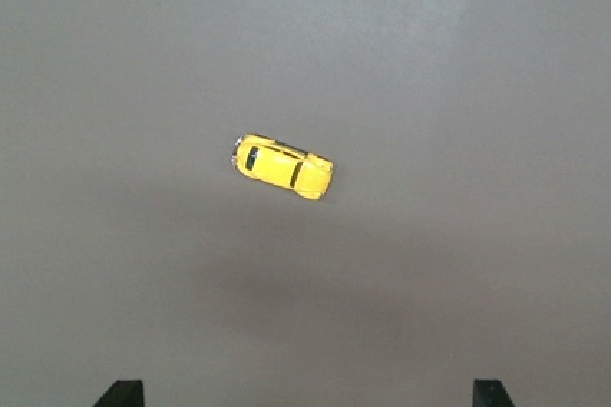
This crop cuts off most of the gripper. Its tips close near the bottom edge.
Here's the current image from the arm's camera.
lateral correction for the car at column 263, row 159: left
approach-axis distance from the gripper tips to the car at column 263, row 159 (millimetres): 430
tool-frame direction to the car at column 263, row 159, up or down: up
